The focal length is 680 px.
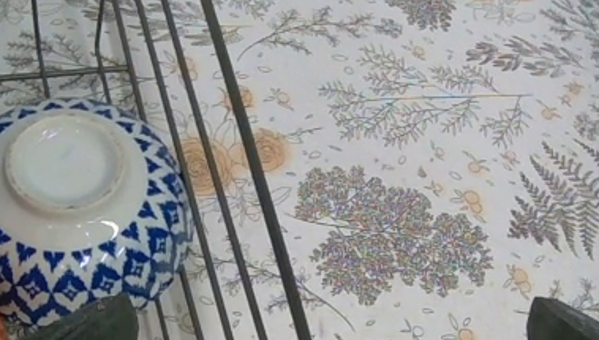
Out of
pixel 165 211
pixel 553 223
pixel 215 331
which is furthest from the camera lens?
pixel 553 223

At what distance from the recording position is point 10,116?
0.315 m

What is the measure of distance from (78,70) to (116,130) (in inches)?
4.46

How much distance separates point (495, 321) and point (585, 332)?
1.016 ft

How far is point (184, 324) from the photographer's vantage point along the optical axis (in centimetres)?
35.5

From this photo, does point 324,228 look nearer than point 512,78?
Yes

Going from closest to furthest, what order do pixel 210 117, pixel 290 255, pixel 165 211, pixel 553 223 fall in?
pixel 165 211 → pixel 290 255 → pixel 210 117 → pixel 553 223

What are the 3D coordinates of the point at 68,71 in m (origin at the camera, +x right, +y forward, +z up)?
(-0.133, 0.406, 0.056)

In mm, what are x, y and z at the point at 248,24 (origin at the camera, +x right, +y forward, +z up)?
(-33, 464, 96)

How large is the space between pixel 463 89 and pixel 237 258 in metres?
0.220

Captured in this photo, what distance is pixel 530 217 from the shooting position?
0.452m

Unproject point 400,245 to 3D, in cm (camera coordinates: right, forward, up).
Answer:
(6.3, 41.4, -4.7)

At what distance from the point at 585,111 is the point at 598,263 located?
0.128 m

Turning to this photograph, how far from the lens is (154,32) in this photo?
440 millimetres

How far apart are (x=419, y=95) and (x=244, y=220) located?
0.537 ft

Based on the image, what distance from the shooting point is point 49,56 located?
411 mm

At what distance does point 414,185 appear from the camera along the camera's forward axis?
0.438 m

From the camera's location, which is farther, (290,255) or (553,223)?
(553,223)

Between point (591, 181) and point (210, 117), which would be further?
point (591, 181)

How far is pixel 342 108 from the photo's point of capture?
451mm

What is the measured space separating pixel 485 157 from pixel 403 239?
0.317 feet

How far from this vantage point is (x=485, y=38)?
52.2 cm

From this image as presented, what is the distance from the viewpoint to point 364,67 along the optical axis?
1.554 ft
